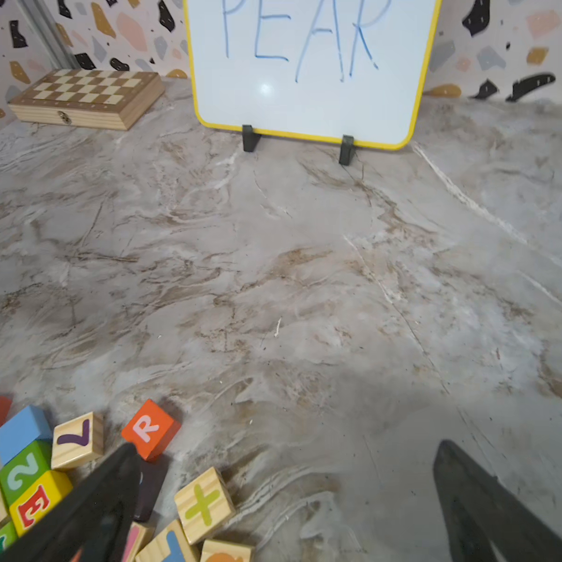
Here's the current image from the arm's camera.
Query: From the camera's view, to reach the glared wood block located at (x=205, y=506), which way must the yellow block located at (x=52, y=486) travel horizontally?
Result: right
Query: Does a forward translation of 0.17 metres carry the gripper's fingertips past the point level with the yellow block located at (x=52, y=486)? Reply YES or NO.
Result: YES
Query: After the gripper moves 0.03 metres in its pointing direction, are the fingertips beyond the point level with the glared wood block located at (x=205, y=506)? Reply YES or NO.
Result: NO
